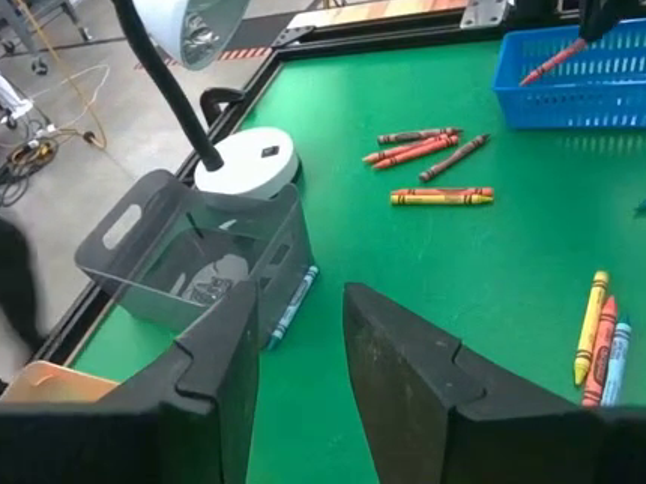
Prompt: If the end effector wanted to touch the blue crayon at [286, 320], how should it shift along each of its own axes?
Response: 13 mm right, then 171 mm down, then 268 mm forward

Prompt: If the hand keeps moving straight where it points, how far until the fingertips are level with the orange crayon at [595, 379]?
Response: about 155 mm

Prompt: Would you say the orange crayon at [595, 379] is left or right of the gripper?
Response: right

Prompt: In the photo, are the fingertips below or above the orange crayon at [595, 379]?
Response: above

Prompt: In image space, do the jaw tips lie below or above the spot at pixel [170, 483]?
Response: above

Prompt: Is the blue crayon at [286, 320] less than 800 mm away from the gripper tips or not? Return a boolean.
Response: true

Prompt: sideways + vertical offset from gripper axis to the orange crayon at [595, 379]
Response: 202 mm right, then 144 mm down

